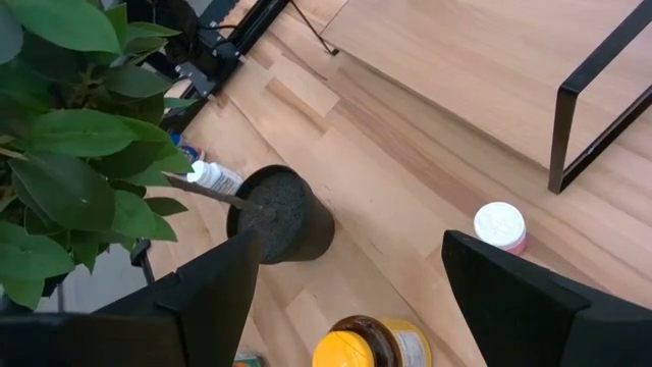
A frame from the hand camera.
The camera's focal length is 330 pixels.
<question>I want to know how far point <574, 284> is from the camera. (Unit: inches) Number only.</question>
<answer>2.7</answer>
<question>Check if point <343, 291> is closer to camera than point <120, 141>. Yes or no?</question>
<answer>no</answer>
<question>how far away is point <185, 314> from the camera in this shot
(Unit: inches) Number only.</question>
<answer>2.4</answer>
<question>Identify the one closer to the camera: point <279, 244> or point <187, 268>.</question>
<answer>point <187, 268></answer>
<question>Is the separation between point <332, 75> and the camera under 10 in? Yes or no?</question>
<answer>no</answer>
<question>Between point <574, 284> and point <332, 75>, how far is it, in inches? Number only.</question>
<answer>20.7</answer>
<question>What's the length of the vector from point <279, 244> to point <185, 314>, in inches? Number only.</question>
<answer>12.6</answer>
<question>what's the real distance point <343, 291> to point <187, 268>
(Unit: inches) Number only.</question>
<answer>14.1</answer>
